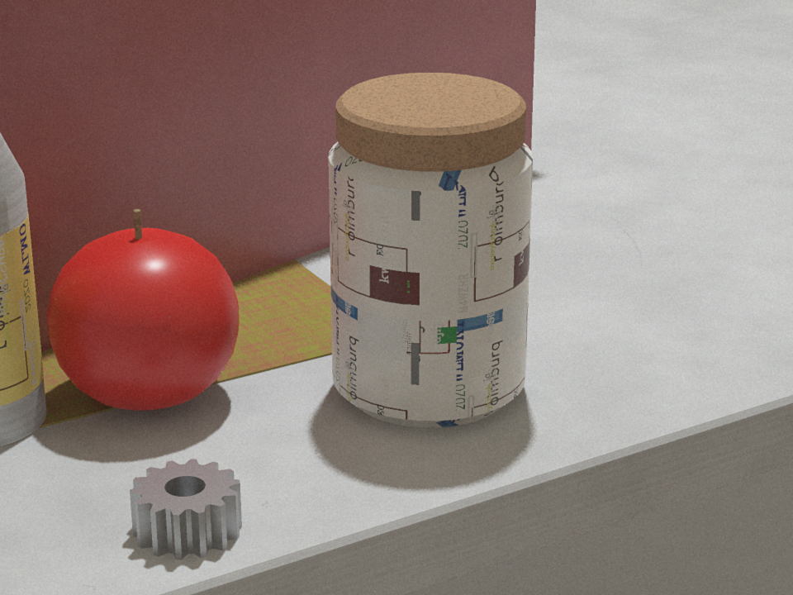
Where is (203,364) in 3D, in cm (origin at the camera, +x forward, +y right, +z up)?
(59.7, -6.6, -2.3)

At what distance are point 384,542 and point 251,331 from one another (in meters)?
0.15

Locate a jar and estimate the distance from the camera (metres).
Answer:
(429, 247), 0.573 metres

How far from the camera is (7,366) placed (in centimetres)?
58.6

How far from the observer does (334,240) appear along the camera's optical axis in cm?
59.7

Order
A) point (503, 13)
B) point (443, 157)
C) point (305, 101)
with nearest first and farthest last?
point (443, 157), point (305, 101), point (503, 13)

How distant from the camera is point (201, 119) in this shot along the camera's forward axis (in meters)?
0.68

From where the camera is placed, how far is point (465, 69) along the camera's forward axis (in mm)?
783

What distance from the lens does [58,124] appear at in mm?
635

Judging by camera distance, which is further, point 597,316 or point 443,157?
point 597,316

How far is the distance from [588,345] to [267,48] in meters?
0.17

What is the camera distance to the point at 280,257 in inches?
28.96

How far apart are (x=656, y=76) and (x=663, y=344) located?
0.35 m

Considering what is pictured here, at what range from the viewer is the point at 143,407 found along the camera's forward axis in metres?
0.60

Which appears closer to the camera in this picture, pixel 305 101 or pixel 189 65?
pixel 189 65

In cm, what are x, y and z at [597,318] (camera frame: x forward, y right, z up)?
(69.0, 7.9, -0.8)

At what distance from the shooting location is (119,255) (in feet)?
1.94

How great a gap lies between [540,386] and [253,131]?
0.16 metres
